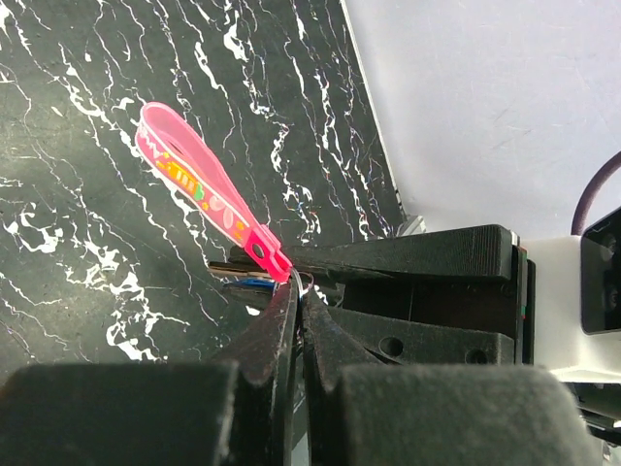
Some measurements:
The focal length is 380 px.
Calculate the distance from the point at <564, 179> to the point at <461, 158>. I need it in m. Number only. 0.16
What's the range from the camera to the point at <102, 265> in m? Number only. 0.37
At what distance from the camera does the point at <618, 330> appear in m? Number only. 0.13
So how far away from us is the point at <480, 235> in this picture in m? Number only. 0.16
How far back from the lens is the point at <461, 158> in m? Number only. 0.66
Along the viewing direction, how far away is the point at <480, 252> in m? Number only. 0.15
